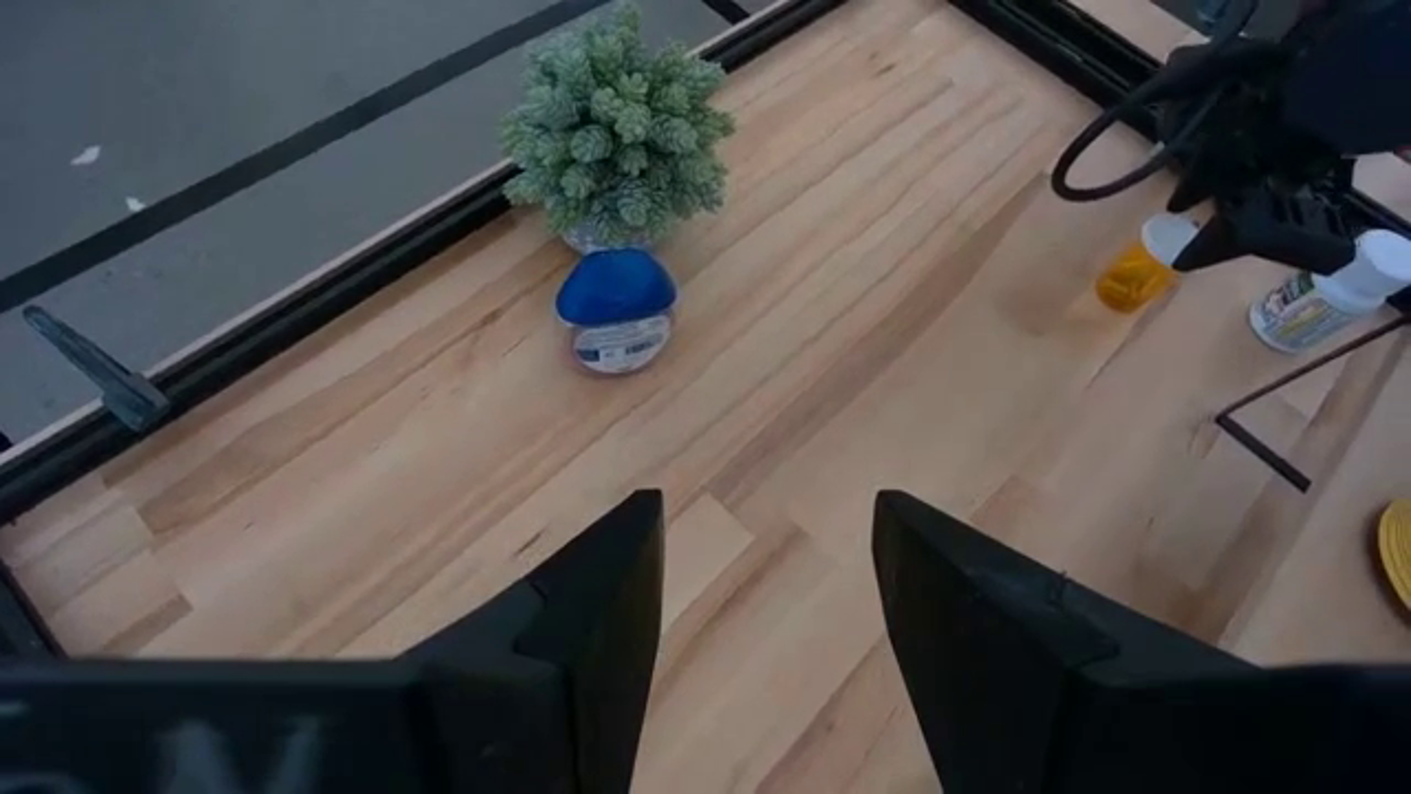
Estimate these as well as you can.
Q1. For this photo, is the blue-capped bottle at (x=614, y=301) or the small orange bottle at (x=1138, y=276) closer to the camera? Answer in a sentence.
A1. Between the blue-capped bottle at (x=614, y=301) and the small orange bottle at (x=1138, y=276), the one that comes first in depth is the blue-capped bottle.

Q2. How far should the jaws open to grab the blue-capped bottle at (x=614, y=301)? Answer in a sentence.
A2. The real width of the blue-capped bottle at (x=614, y=301) is roughly 6.7cm.

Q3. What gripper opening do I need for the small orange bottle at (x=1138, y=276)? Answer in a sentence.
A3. For the small orange bottle at (x=1138, y=276), the width is 3.7cm.

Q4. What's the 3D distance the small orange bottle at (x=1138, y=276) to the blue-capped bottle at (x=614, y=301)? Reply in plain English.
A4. Straight-line distance, the small orange bottle at (x=1138, y=276) to the blue-capped bottle at (x=614, y=301): 39.5cm.

